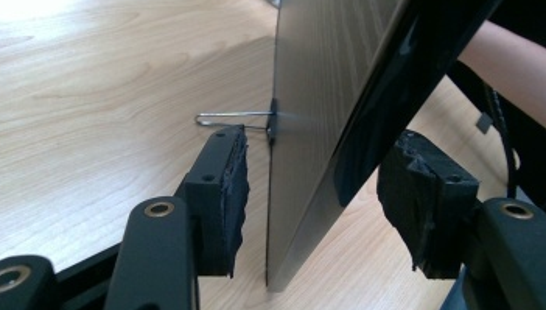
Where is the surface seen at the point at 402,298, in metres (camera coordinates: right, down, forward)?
(0.120, 0.133, 0.312)

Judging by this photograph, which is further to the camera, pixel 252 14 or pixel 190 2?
pixel 252 14

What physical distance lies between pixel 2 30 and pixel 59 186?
14.8 centimetres

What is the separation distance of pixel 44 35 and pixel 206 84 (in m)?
0.14

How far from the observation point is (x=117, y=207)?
0.827 feet

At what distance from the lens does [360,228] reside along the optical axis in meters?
0.33

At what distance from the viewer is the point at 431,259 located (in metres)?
0.08

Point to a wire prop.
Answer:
(231, 119)

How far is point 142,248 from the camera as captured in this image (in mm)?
61

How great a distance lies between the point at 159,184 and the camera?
273 mm

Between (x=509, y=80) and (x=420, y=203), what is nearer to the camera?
(x=420, y=203)

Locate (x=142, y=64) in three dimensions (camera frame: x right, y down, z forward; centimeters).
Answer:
(-12.2, -8.5, 31.7)

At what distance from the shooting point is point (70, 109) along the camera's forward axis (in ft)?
0.89

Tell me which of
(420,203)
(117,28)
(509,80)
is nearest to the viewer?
(420,203)

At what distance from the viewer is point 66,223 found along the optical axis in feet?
0.77

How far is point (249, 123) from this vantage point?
33.6 cm

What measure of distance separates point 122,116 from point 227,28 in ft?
0.55

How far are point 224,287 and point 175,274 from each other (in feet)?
0.71
